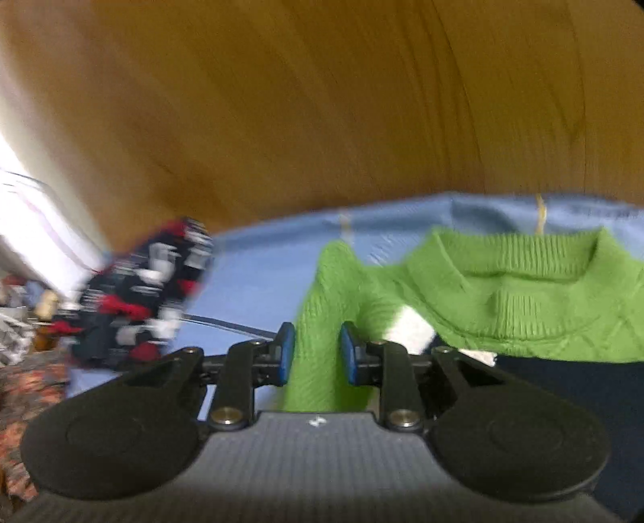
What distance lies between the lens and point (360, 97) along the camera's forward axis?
0.223m

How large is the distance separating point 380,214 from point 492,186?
0.112 meters

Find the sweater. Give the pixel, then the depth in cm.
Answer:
[503, 298], 14.9 cm

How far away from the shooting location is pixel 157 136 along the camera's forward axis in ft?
1.043

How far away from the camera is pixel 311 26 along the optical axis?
7.24 inches

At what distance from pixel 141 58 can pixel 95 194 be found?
349 mm

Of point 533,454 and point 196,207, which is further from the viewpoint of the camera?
point 196,207

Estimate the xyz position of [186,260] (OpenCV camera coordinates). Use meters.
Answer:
(-0.137, 0.003, 0.300)

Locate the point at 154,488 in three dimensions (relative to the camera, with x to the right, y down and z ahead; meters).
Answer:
(-0.026, 0.037, 0.032)

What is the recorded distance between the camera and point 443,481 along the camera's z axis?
3.6cm

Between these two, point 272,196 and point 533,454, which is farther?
point 272,196

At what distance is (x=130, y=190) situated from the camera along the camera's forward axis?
16.51 inches

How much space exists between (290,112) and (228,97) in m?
0.065

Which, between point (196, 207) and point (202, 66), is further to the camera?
point (196, 207)

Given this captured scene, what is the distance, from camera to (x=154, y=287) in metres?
0.269

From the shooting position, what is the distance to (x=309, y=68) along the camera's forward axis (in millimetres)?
215

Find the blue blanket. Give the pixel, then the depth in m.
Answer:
(258,278), 0.278 m

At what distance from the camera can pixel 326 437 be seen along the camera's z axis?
50mm

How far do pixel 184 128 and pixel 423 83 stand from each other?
0.255 m
